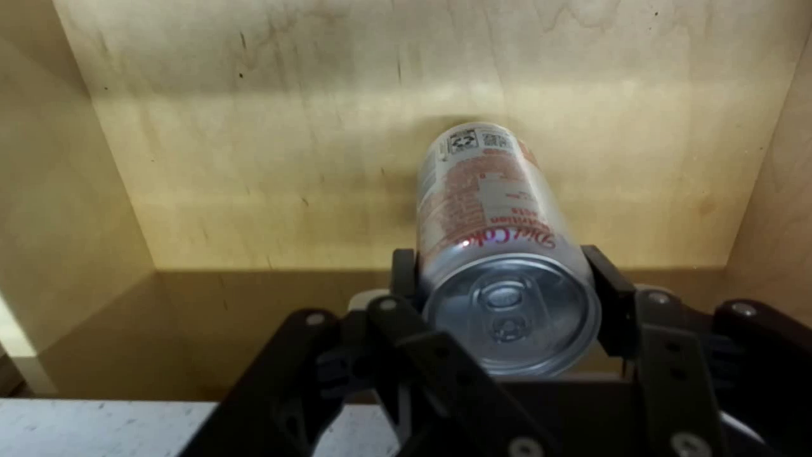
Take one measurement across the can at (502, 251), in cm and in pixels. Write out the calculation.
True size ≈ 5.5 cm
Endpoints: (420, 294), (564, 220)
Apparent size = √((564 − 420)² + (294 − 220)²) = 162 px
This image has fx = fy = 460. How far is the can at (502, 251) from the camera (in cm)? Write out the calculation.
Distance from the camera = focal length × true size / apparent size = 460 × 5.5 / 162 = 15.6 cm
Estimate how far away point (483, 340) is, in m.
0.150
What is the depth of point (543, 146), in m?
0.236
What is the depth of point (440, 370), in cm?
8.8
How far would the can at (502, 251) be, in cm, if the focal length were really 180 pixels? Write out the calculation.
Distance from the camera = focal length × true size / apparent size = 180 × 5.5 / 162 = 6.1 cm
